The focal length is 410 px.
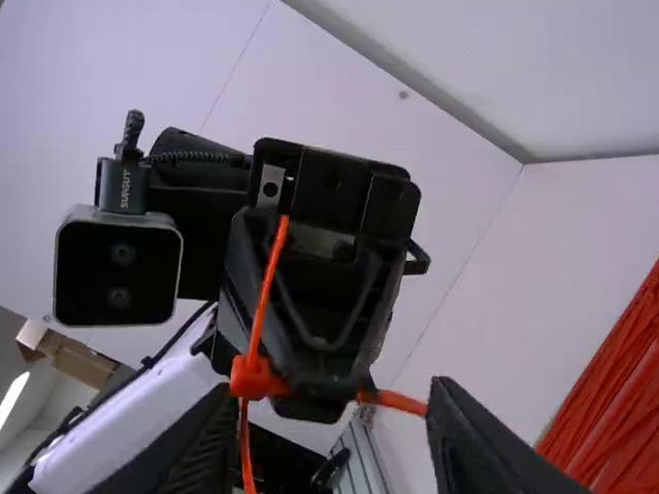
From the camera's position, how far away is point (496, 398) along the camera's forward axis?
1.954 feet

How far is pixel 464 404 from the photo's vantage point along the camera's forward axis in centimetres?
7.6

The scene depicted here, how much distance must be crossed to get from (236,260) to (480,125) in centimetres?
82.0

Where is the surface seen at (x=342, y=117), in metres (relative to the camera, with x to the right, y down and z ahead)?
(0.026, -0.254, 0.801)

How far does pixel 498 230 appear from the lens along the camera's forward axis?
32.53 inches

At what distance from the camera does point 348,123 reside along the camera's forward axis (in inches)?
31.64

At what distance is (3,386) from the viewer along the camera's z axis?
313.8cm

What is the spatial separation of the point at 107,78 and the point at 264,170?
731 mm

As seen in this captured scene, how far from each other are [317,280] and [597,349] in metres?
0.49

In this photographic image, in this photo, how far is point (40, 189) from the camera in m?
0.74

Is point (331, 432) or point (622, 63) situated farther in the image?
point (331, 432)

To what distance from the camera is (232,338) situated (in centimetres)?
14.0

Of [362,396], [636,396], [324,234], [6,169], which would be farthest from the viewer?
[6,169]

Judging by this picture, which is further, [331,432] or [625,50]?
[331,432]

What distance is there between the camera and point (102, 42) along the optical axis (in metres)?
0.72

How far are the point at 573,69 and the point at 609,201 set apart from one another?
19.9cm

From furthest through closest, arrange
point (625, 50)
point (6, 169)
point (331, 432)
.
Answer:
point (331, 432), point (6, 169), point (625, 50)

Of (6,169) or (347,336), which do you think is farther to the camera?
(6,169)

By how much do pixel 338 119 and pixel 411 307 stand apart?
41.6cm

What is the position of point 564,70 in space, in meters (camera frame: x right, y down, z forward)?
(0.322, -0.241, 0.553)

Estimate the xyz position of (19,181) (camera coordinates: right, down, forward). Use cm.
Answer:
(-56.0, -11.8, 73.3)

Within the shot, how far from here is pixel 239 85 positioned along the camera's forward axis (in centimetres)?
76.5

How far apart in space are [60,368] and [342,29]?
8.113 feet
